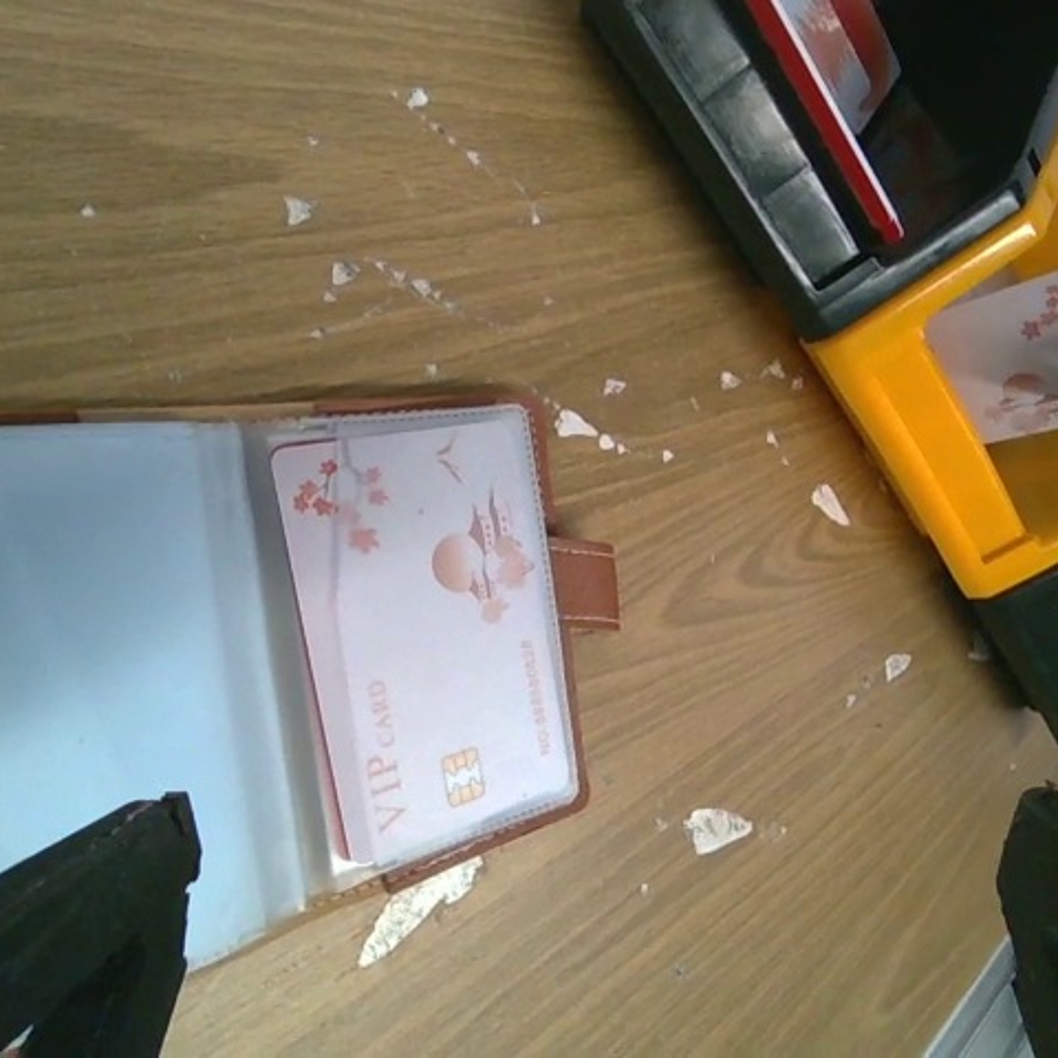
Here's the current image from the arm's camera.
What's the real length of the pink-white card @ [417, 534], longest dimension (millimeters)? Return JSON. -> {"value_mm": 92}
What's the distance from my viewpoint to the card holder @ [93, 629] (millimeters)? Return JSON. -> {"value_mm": 143}
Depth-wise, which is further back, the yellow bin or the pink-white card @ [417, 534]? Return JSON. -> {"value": "yellow bin"}
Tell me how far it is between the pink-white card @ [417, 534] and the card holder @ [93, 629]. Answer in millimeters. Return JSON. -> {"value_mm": 63}
